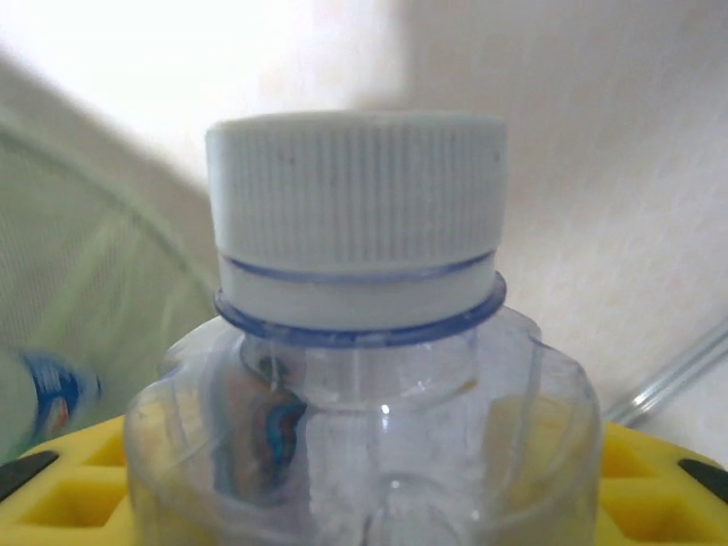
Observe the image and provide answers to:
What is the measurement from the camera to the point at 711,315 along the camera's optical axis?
2.194 feet

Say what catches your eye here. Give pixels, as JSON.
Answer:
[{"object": "clear plastic bottle", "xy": [364, 432]}]

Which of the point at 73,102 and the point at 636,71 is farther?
the point at 636,71

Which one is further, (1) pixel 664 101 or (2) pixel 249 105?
(1) pixel 664 101

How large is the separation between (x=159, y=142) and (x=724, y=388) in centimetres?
83.1

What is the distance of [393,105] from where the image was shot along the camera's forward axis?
38.6cm

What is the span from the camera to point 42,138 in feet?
0.945

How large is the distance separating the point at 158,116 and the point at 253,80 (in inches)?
3.20

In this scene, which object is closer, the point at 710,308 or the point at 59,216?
the point at 59,216

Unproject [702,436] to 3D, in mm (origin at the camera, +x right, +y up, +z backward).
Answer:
(513, -249, -665)

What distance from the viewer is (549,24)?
37.5cm

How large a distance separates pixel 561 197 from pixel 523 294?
129mm

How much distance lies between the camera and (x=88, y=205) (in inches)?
11.99

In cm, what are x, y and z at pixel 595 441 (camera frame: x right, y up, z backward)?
(3.7, -2.7, -7.1)

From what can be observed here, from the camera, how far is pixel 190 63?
1.113 feet

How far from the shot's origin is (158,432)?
0.073 metres

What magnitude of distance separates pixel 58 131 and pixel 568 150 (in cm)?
45.8

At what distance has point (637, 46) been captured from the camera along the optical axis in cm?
40.4
